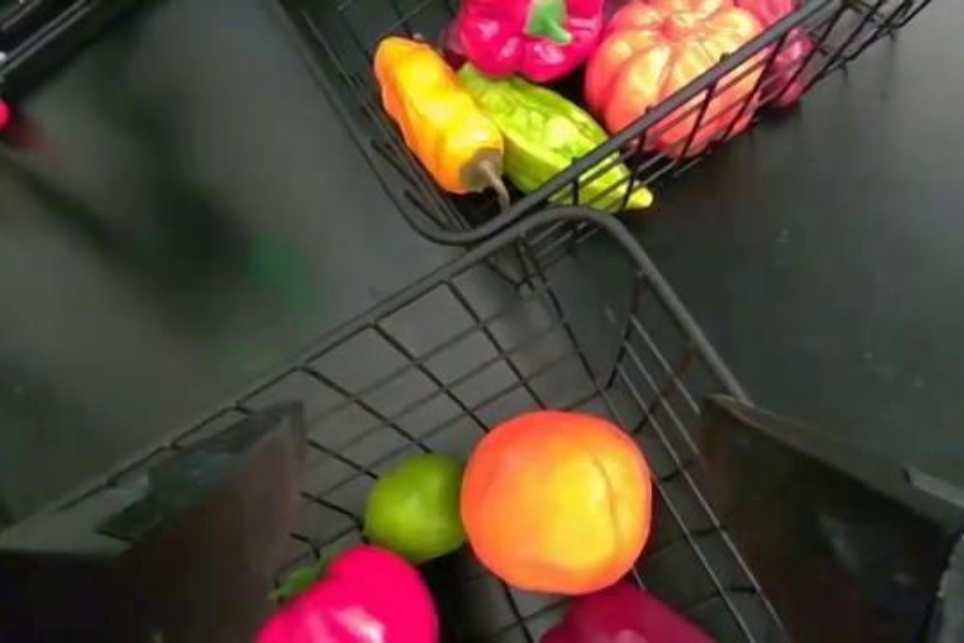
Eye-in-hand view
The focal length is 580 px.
- How far is the orange seen at (557,474) from my fingertips?
A: 11.3 centimeters
B: 30.6 centimeters
C: 50.3 centimeters
D: 18.6 centimeters
- A
- gripper to the red bell pepper seen at (366,606): go left or go right?
A: right
B: left
- B
- What is the vertical displacement of the red bell pepper seen at (366,606) from the gripper axis in the tool frame?
A: up: 11.7 centimeters
B: down: 11.7 centimeters
- B
- how far till the fingertips are even with the red bell pepper seen at (366,606)
A: 6.7 centimeters
B: 3.4 centimeters
- A
